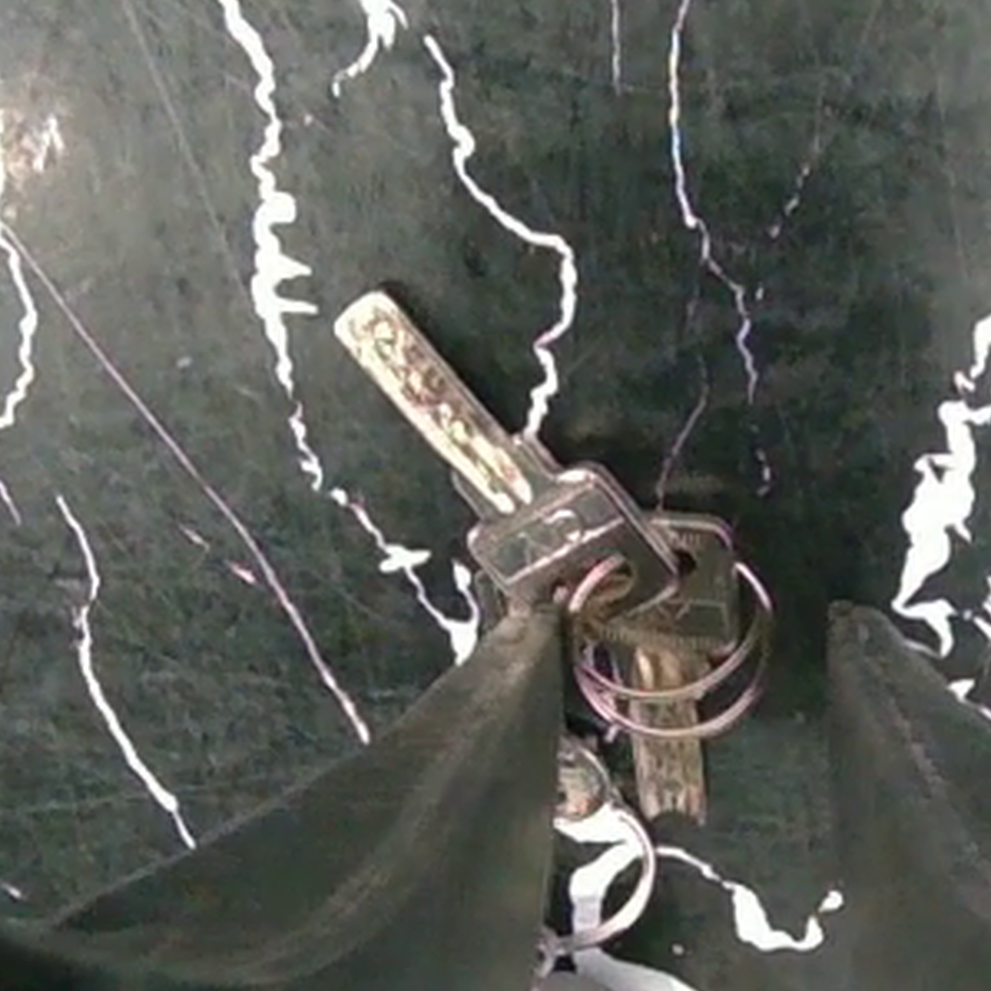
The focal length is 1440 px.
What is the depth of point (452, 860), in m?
0.09
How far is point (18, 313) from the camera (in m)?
0.14
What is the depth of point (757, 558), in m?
0.15
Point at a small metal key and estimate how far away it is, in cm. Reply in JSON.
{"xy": [565, 525], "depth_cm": 14.3}
